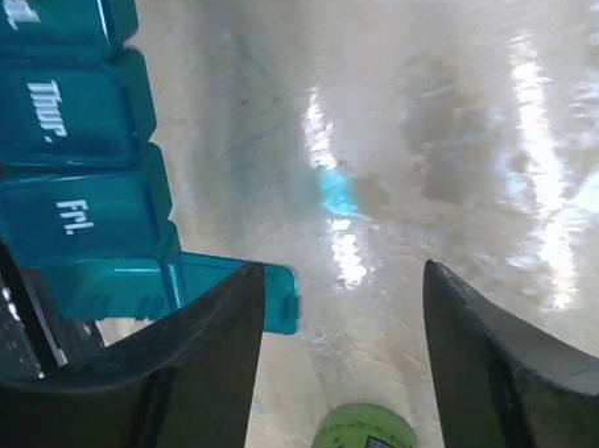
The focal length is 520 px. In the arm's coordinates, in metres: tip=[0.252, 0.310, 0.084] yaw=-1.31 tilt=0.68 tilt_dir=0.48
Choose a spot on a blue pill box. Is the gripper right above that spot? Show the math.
Blue pill box: pixel (44, 113)
Where the gripper would land: (373, 218)
Offset right in the picture ~ -0.071 m
Offset up in the picture ~ 0.046 m
Picture right, in the arm's axes = (cos(yaw), sin(yaw)) = (cos(-1.31), sin(-1.31)) = (0.258, -0.966)
Picture up, in the arm's axes = (-sin(yaw), cos(yaw)) = (0.966, 0.258)
Move = offset right * picture right + offset up * picture up = -0.071 * (0.258, -0.966) + 0.046 * (0.966, 0.258) = (0.026, 0.080) m
Target = tip + move = (0.252, 0.310) + (0.026, 0.080) = (0.278, 0.390) m
Distance to move = sqrt(0.026**2 + 0.080**2) = 0.084 m
Lined up (within 0.02 m)? 0.084 >= 0.02, so no
